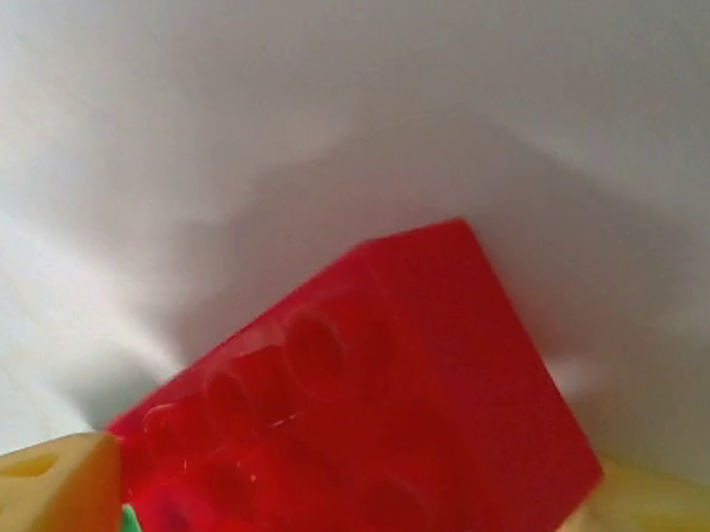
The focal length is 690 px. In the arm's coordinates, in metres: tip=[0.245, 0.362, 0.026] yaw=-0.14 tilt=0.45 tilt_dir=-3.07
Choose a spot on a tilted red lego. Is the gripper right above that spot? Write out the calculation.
Tilted red lego: at (362, 442)
Going straight down, the gripper lands at: (316, 468)
Offset right in the image ≈ 0.011 m
Offset up in the image ≈ 0.024 m
Image right, in the arm's axes = (cos(yaw), sin(yaw)) = (cos(-0.14), sin(-0.14)) = (0.990, -0.140)
Image up, in the arm's axes = (-sin(yaw), cos(yaw)) = (0.140, 0.990)
Move = offset right × image right + offset up × image up = 0.011 × (0.990, -0.140) + 0.024 × (0.140, 0.990) = (0.014, 0.022) m
Target = tip + move = (0.245, 0.362) + (0.014, 0.022) = (0.259, 0.384) m
Length of the move = √(0.014² + 0.022²) = 0.026 m
Lined up (within 0.02 m)? 0.026 ≥ 0.02, so no
